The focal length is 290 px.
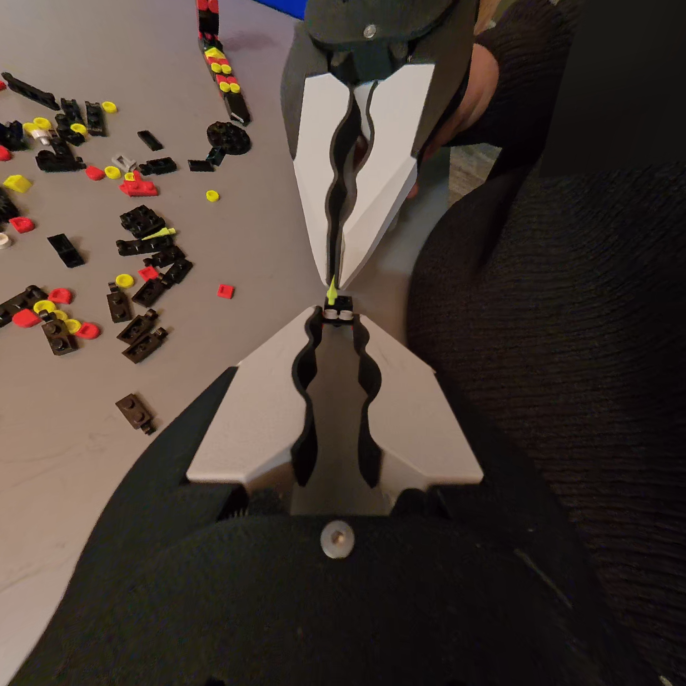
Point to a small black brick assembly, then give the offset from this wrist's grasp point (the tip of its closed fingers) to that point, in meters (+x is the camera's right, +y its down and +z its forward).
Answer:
(338,310), offset (-0.002, -0.002, -0.004)

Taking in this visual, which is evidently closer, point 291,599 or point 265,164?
point 291,599

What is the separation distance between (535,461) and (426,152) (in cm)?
21.4

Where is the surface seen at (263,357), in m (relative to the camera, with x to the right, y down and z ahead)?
(-0.028, 0.005, 0.101)

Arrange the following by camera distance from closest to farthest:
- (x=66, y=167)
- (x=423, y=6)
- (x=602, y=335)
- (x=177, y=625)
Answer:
(x=177, y=625) < (x=423, y=6) < (x=602, y=335) < (x=66, y=167)

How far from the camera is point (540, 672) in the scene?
3.7cm

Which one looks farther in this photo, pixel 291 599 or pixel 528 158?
pixel 528 158

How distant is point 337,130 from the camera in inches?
5.37

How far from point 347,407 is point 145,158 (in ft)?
0.716

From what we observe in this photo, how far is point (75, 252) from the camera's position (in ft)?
0.510

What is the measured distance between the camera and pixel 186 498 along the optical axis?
60 millimetres

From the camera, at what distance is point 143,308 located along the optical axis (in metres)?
0.161

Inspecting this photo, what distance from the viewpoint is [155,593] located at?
1.73 inches

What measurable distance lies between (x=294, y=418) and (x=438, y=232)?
22.6 cm

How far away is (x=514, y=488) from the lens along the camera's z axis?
6.2 centimetres

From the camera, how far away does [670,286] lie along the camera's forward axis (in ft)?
0.409

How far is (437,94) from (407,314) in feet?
0.409

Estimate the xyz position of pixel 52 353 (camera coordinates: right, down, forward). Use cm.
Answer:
(-14.1, 0.5, 13.9)
